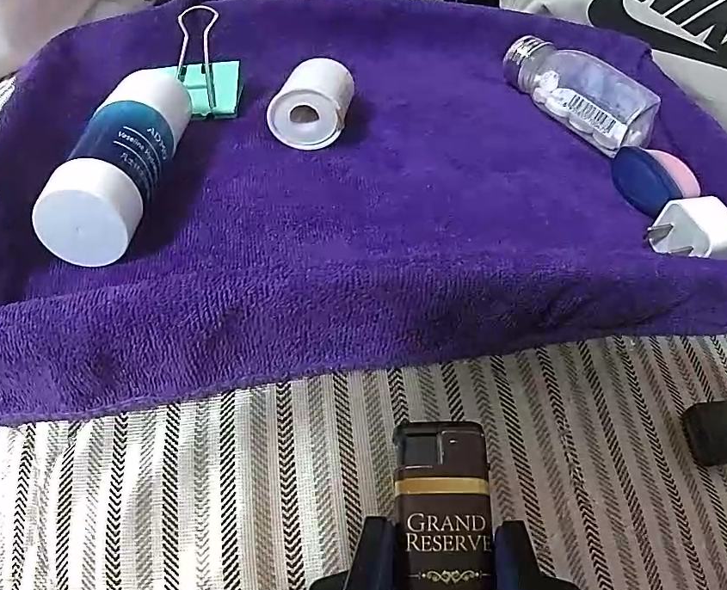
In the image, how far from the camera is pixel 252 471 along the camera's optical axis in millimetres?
127

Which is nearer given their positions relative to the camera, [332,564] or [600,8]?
[332,564]

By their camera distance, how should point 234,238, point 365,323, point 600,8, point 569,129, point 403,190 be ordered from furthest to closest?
point 600,8
point 569,129
point 403,190
point 234,238
point 365,323

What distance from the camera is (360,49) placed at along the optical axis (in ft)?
0.871

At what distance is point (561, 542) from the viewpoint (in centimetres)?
11.9

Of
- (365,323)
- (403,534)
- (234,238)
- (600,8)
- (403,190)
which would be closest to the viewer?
(403,534)

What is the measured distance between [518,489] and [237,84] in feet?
0.649

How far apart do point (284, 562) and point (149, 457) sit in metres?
0.046

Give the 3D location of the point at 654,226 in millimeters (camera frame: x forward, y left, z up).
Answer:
(189, -114, 32)

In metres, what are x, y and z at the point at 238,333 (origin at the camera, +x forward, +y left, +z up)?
(0.126, 0.030, -0.008)

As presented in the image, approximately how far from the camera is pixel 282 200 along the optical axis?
18.7 centimetres

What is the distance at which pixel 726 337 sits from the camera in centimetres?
17.2

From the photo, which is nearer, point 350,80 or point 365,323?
point 365,323

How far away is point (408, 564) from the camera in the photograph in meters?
0.104

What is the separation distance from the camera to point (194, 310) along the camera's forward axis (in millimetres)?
118

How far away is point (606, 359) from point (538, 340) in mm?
28

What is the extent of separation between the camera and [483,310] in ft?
0.447

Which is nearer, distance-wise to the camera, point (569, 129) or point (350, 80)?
point (350, 80)

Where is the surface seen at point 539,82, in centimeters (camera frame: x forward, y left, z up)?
(24.3, -8.3, 11.1)

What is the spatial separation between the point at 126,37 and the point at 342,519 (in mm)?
249

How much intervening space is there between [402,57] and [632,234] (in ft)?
0.508

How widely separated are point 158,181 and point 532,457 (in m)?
0.153

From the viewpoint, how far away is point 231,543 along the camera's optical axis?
115 millimetres
